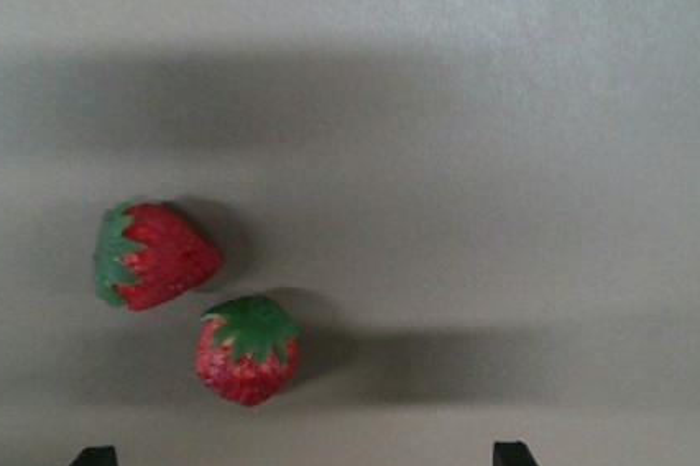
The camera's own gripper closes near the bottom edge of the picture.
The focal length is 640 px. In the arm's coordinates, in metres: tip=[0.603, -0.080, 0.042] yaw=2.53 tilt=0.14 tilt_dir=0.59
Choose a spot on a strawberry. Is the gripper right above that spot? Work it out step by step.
Strawberry: pixel (150, 258)
Spot straight below the gripper: (322, 366)
Gap right in the image ≈ -0.045 m
Gap up in the image ≈ 0.047 m
Image right, in the arm's axes = (cos(yaw), sin(yaw)) = (cos(2.53), sin(2.53)) = (-0.819, 0.574)
Image up, in the arm's axes = (-sin(yaw), cos(yaw)) = (-0.574, -0.819)
Move = gap right × image right + gap up × image up = -0.045 × (-0.819, 0.574) + 0.047 × (-0.574, -0.819) = (0.010, -0.064) m
Goal = tip + move = (0.603, -0.080) + (0.010, -0.064) = (0.613, -0.144) m
Length of the move = √(0.010² + (-0.064)²) = 0.065 m
Lined up (within 0.02 m)? 0.065 ≥ 0.02, so no
